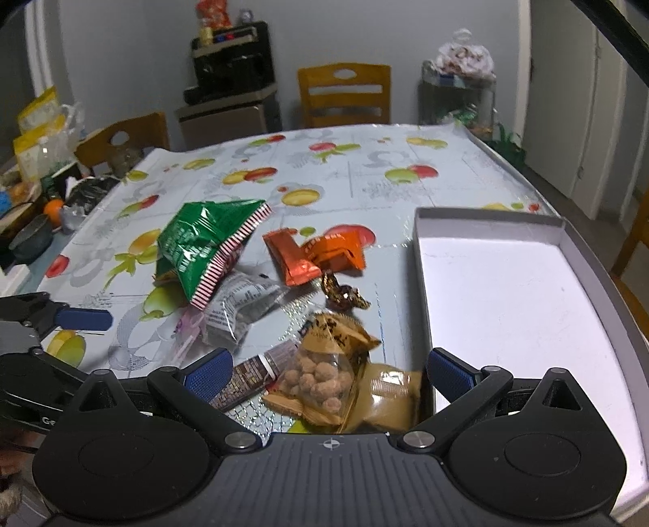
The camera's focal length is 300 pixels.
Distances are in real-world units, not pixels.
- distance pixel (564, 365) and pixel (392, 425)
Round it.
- 0.16 m
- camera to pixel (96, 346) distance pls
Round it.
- 0.25 m
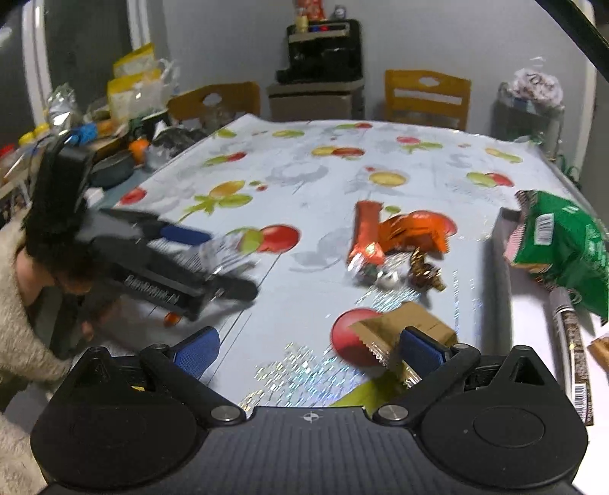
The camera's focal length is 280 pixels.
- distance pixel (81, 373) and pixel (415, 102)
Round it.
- 1.47 m
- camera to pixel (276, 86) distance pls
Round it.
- 1.15 m
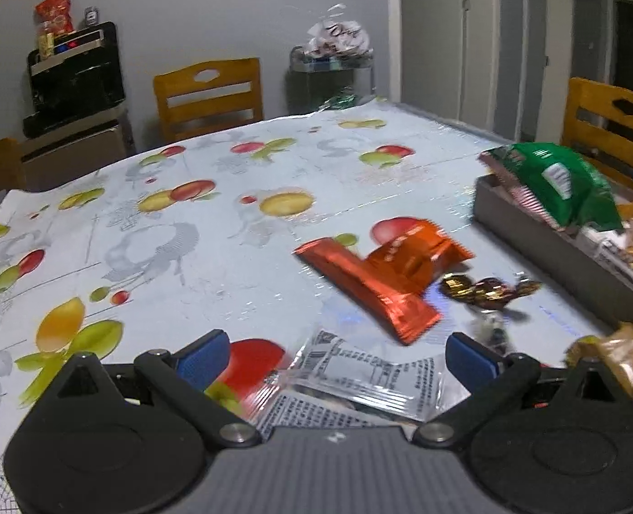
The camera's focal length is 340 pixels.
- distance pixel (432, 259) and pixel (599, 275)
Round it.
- 0.12 m
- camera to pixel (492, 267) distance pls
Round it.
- 0.23 m
